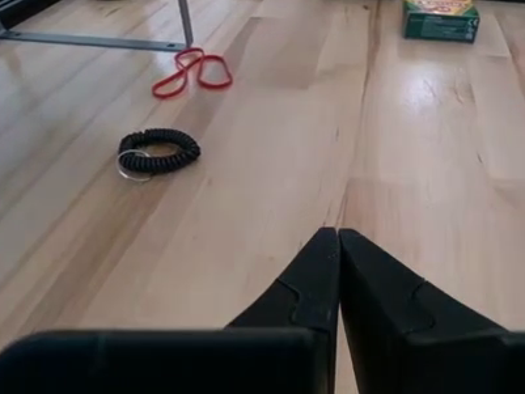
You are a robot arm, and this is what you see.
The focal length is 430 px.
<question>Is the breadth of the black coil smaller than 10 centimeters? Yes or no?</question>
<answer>Yes.</answer>
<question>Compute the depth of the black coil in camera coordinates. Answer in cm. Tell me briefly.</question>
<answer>Looks like 27.3 centimeters.</answer>
